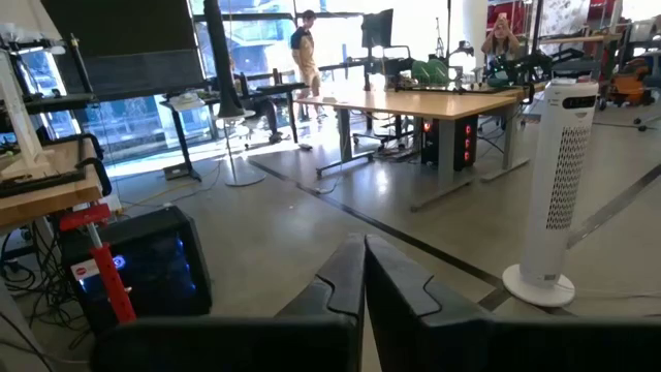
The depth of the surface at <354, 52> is 3.88 metres.
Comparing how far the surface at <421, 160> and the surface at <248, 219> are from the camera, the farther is the surface at <421, 160>.
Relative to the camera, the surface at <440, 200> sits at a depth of 2.44 metres.
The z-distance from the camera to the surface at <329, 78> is 4.06 metres.
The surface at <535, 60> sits 2.77 metres from the camera.
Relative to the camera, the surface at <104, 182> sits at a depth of 1.19 metres.
